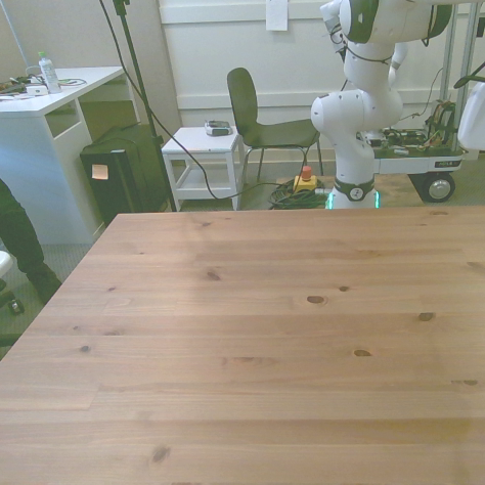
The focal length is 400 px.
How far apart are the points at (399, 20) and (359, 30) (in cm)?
7.5
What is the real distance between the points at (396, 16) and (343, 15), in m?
0.098
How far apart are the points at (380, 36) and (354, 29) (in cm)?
5.5
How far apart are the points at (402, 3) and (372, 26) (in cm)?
6.1
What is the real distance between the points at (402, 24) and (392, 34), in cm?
2.5
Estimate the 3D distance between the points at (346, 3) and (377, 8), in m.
0.058
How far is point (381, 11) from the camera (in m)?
0.729
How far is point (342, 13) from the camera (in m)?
0.754
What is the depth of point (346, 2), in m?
0.740
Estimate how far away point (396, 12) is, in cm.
73.2
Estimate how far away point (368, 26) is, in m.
0.741
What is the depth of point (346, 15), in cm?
74.6
